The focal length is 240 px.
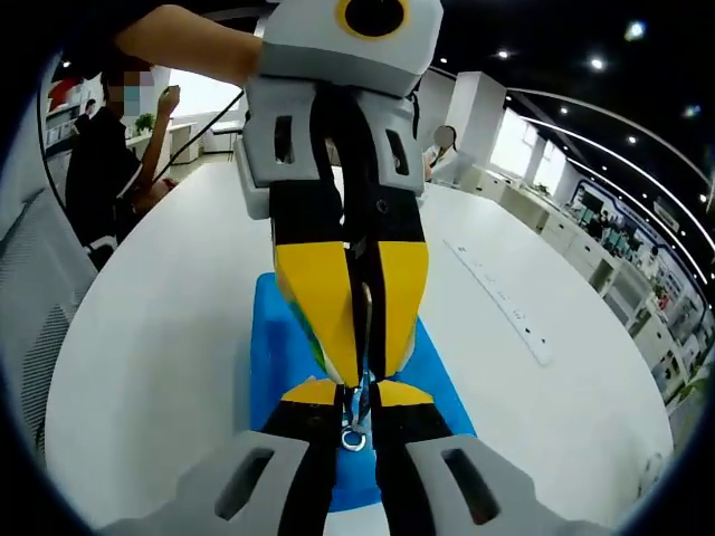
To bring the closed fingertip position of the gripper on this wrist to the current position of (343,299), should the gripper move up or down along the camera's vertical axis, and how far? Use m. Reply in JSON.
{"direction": "up", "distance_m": 0.054}

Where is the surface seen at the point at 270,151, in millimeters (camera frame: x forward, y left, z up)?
(70, 31, 42)

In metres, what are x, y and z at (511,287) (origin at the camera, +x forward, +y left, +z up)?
(0.352, -0.265, -0.025)

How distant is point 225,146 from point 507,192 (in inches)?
185.30

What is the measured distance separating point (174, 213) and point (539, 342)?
2.032 ft

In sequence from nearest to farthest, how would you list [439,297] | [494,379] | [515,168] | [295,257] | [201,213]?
[295,257] < [494,379] < [439,297] < [201,213] < [515,168]

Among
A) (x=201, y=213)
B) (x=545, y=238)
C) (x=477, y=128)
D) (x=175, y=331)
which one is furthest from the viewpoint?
(x=477, y=128)

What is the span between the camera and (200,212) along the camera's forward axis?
33.4cm

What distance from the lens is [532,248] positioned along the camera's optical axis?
0.576 meters

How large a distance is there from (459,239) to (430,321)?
0.894ft

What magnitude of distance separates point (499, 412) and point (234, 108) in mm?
4792

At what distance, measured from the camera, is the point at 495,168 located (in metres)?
4.134

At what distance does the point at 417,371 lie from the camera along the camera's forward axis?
0.535 feet

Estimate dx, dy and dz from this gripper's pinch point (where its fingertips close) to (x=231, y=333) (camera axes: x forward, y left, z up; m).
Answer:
(0.058, 0.117, 0.009)

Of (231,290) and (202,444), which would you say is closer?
(202,444)

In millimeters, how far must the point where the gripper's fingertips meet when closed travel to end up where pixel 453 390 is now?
56

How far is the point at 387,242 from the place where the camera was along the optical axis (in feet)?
0.259

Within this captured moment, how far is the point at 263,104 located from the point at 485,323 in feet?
1.009

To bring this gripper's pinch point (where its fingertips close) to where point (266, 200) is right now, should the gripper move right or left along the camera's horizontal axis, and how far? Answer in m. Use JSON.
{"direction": "left", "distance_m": 0.035}

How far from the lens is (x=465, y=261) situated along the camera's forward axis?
382 mm

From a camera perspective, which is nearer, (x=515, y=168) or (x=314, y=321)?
(x=314, y=321)

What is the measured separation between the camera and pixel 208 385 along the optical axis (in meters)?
0.139

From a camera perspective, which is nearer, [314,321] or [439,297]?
[314,321]

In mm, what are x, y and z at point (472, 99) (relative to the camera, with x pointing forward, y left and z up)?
(2929, -1954, 3016)

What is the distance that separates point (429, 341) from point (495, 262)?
0.343 metres

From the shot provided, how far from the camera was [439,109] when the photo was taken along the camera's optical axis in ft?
12.045

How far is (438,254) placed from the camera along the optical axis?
0.383m
